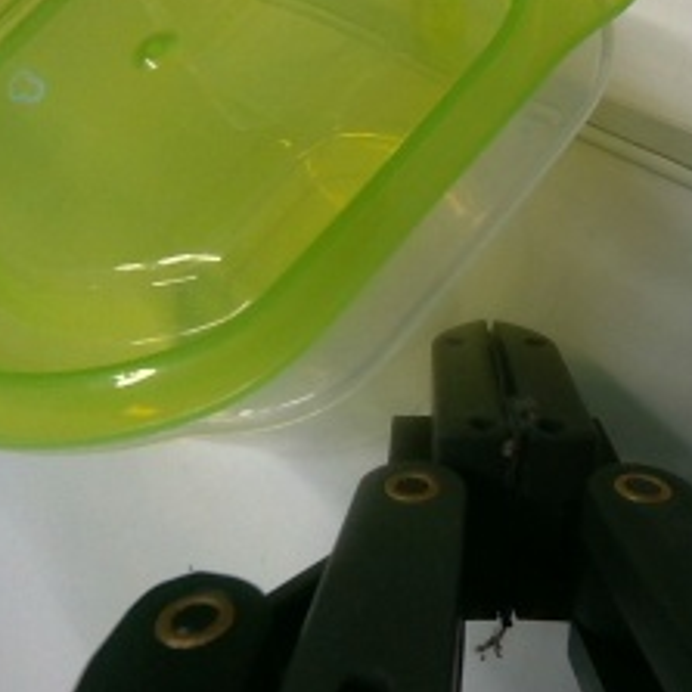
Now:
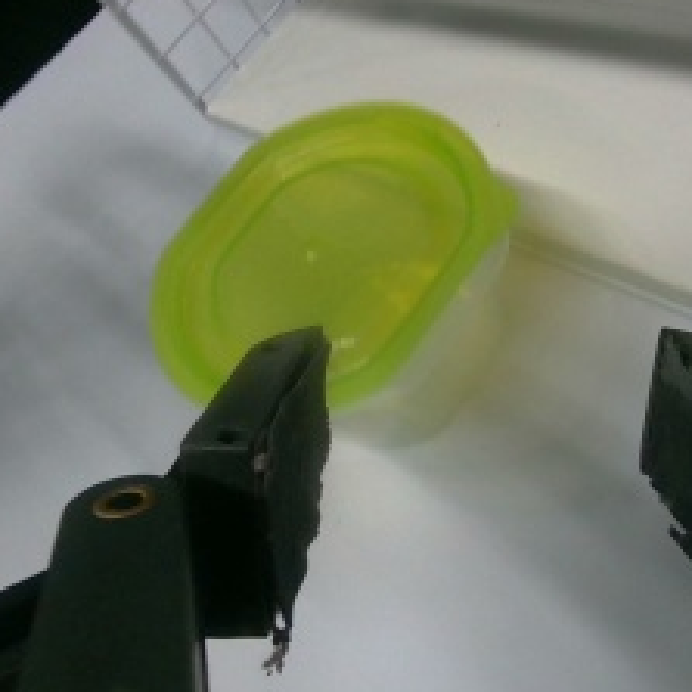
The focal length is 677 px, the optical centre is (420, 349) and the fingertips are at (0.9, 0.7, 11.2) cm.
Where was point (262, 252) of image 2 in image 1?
[71, 59]
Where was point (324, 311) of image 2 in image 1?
[176, 190]
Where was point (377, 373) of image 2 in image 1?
[268, 330]
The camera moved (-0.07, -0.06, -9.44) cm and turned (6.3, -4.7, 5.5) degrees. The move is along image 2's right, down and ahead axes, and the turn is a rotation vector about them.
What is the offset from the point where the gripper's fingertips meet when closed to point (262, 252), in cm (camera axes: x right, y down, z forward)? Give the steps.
In image 1: (71, 59)
Lens distortion: small
Corrected for the turn = (71, 59) rotated by (-6.3, 4.7, -5.5) degrees = (129, 182)
Disparity in x = 129 − 262 = -133 px
Pixels from centre = 129 − 420 = -291 px
Depth = (focal length × move right − pixels from centre × move ahead) ÷ disparity = (677 × (-0.07) − (-291) × (-9.44)) ÷ (-133) = (-47.39 − 2747.04) ÷ (-133) = -2794.43 ÷ (-133) = 21.0 cm
Right of the camera = (x − centre x) × depth ÷ focal length = (262 − 420) × 21.0 ÷ 677 = -4.9 cm
Down from the camera = (y − centre y) × depth ÷ focal length = (252 − 349) × 21.0 ÷ 677 = -3.0 cm
Offset = (right, down, depth) − fingertips = (-4.9, -3.0, 21.0) − (0.9, 0.7, 11.2) = (-5.8, -3.7, 9.8) cm
Is that point where the fingertips would close? no
